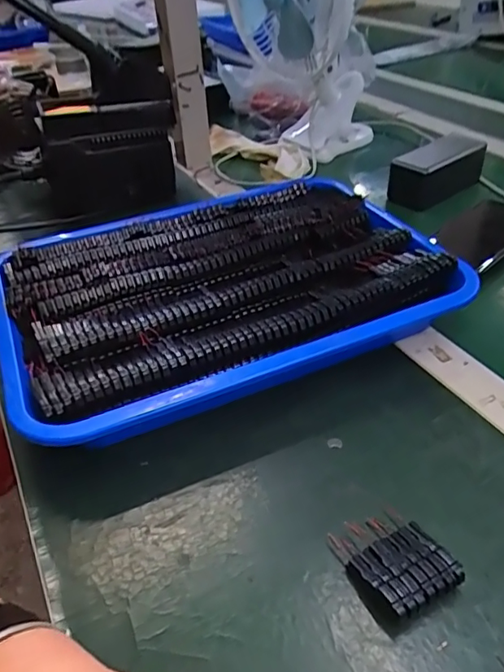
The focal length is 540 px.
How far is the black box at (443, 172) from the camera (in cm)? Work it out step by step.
Edges: (387, 193), (486, 147)
Actual size ≈ 13.3 cm
Size in the image = √((486 − 387)² + (193 − 147)²) = 109 px
Distance from the camera = focal length × actual size / size in the image = 540 × 13.3 / 109 = 65.9 cm
